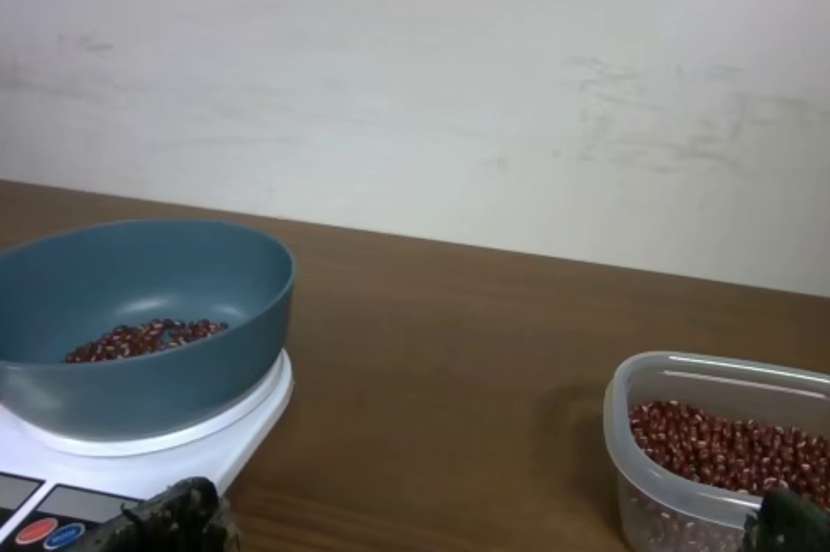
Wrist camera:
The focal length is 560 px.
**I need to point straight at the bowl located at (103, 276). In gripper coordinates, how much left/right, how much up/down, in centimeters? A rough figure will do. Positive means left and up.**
(25, -6)

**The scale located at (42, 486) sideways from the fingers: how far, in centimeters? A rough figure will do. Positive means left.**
23

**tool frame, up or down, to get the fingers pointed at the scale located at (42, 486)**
down

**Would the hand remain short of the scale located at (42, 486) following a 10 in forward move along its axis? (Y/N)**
N

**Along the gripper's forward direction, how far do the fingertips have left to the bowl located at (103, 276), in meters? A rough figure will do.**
0.26

